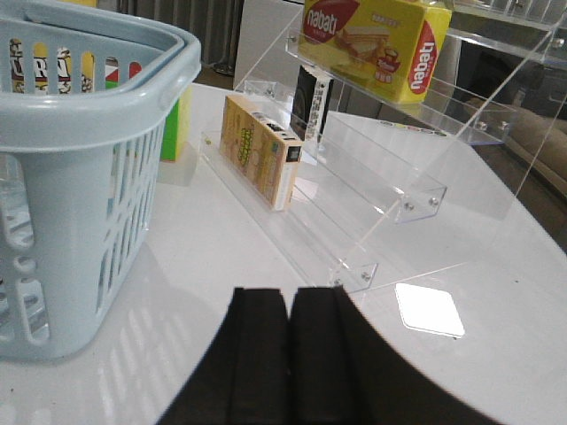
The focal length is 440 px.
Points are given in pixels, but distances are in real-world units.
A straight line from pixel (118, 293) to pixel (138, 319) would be 0.03 m long.
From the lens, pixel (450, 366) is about 0.34 m away.
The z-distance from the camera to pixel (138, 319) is 0.33 m.
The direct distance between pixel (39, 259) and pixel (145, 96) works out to 0.10 m.
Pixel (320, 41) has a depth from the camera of 0.53 m.
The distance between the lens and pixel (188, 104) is 0.59 m.
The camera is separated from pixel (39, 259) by 0.23 m.
